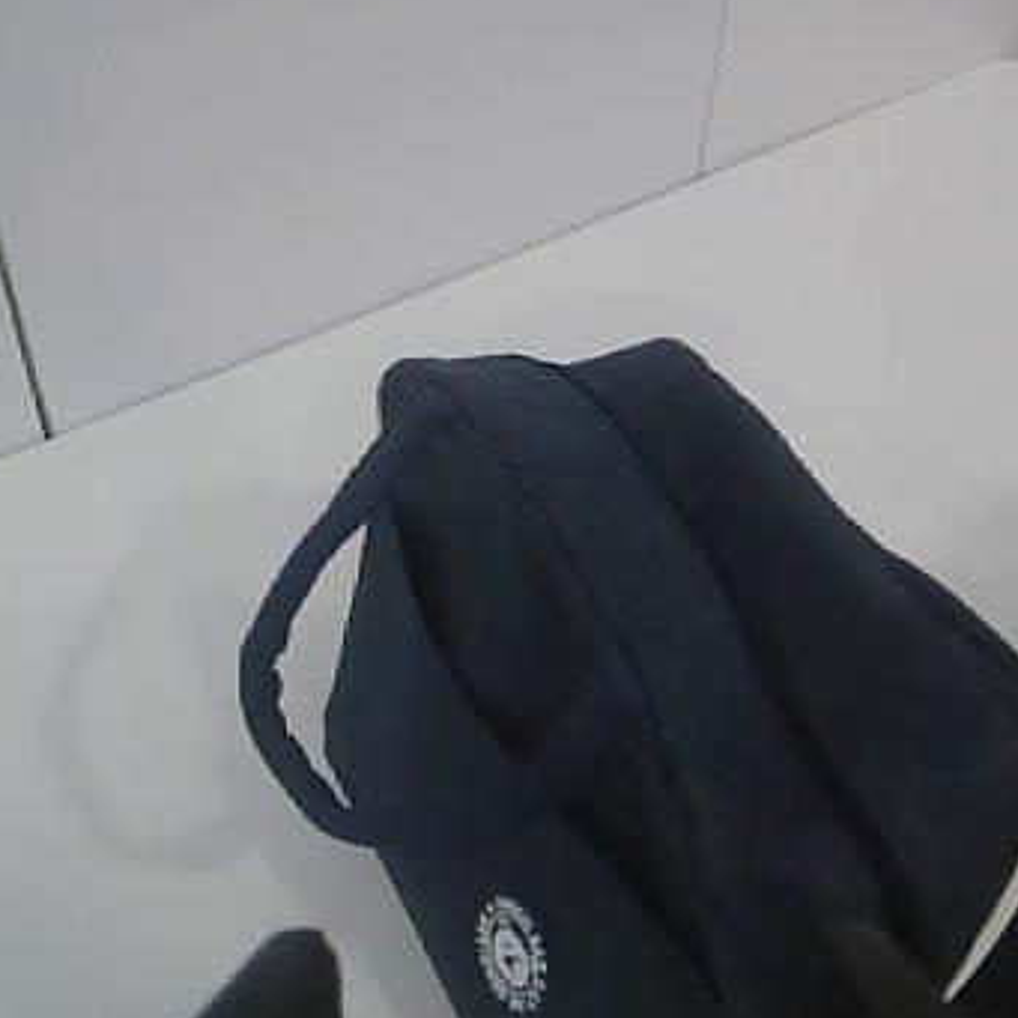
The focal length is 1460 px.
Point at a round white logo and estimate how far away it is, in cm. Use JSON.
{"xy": [509, 944], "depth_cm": 41.7}
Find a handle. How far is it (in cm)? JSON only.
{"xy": [610, 700], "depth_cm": 34.3}
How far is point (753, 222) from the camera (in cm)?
82.5
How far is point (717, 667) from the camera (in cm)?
34.3
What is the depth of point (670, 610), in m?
0.345
